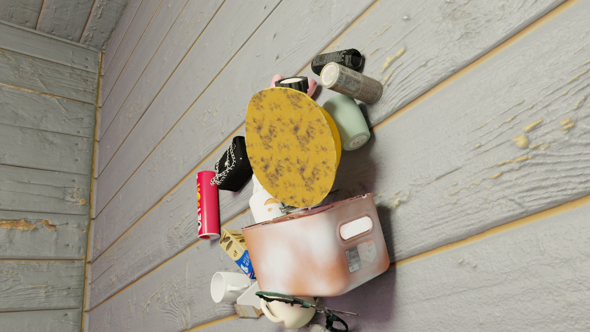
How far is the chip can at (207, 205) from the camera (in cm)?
139.2
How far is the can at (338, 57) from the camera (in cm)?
99.1
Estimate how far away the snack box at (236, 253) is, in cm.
118.2
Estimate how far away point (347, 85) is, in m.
0.851
